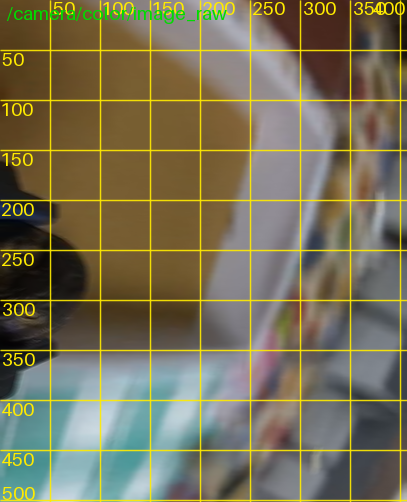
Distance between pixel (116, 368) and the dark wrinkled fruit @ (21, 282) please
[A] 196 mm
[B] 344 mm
A
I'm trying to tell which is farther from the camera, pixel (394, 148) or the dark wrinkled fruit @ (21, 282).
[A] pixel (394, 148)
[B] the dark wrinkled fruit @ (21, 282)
A
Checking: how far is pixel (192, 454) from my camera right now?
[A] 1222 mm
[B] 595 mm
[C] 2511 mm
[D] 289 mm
B
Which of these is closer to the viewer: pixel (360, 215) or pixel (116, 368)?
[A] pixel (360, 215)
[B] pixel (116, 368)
B
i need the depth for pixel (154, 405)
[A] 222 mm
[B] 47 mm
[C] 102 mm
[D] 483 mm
D
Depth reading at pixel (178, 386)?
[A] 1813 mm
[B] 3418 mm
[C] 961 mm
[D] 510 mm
D
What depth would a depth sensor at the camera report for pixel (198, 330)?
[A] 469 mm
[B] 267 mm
A
